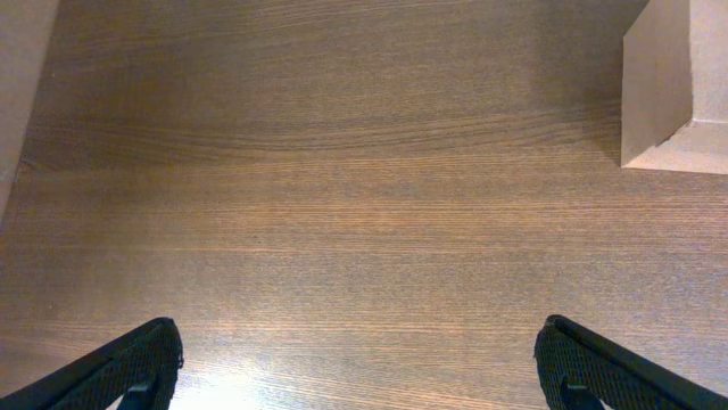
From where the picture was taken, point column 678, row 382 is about 6.1 cm away.
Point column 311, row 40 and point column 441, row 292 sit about 31.5 cm from each other.
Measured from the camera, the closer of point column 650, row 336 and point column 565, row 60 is point column 650, row 336.
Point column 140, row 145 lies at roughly 44.4 cm from the camera.
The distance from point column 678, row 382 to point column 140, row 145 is 51.2 cm.
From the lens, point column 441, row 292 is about 33.1 cm away.
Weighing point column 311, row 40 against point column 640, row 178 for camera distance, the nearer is point column 640, row 178.
